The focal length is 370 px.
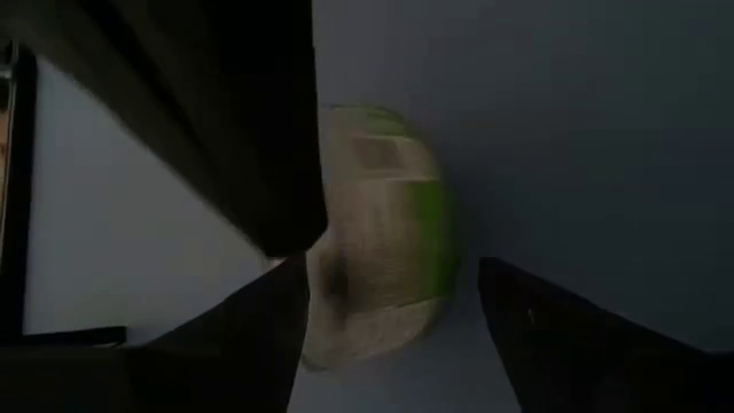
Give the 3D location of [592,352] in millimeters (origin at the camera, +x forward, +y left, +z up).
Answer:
(63, -38, -24)

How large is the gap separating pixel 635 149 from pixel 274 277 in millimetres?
114

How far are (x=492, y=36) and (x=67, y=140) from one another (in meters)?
0.419

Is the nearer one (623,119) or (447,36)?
(623,119)

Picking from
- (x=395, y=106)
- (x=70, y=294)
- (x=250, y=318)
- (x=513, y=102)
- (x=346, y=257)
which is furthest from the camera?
(x=70, y=294)

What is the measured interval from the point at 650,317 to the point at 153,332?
10.45 inches

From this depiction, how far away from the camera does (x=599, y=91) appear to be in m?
0.122

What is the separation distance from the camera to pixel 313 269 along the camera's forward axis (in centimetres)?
10.5

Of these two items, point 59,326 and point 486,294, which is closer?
point 486,294

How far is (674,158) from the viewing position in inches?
4.29

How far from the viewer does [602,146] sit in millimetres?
119

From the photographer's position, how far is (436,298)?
0.119 m

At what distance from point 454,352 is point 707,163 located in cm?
9.7

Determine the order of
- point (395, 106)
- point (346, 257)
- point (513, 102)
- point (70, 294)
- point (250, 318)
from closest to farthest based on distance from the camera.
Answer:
1. point (250, 318)
2. point (346, 257)
3. point (513, 102)
4. point (395, 106)
5. point (70, 294)

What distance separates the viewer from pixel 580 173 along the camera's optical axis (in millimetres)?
122

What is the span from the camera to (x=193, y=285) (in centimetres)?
22.5

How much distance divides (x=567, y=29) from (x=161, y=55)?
0.134 meters

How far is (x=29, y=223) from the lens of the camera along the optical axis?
0.397 m

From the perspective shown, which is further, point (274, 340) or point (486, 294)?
point (486, 294)

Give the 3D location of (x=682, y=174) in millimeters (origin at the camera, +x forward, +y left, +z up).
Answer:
(107, -92, 10)

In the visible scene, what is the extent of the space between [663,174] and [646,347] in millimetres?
75

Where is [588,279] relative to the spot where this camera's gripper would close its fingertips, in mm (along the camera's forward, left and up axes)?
(7, -59, -3)

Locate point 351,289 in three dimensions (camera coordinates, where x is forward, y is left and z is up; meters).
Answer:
(0.103, 0.005, -0.022)

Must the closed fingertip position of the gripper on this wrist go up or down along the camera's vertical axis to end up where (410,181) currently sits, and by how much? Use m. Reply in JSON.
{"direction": "up", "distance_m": 0.027}

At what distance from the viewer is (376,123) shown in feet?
0.400

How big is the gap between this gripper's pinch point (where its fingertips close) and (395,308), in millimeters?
10

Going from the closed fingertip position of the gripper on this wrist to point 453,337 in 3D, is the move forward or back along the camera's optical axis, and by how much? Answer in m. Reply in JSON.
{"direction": "forward", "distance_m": 0.027}
